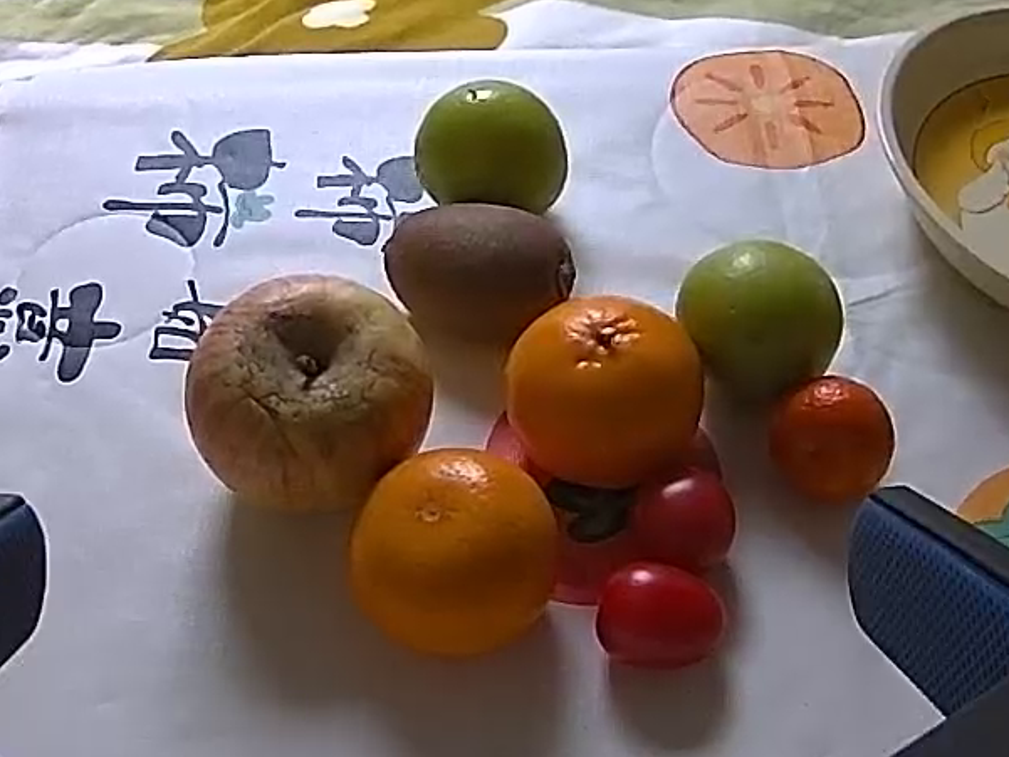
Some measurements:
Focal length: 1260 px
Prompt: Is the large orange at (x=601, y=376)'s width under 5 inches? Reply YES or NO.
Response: YES.

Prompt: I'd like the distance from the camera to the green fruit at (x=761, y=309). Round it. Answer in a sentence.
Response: It's about 15 inches away.

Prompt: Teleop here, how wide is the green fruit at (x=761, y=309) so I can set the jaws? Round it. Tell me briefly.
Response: The green fruit at (x=761, y=309): about 2 inches.

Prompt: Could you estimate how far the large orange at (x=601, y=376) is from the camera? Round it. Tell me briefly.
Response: Estimated at 14 inches.

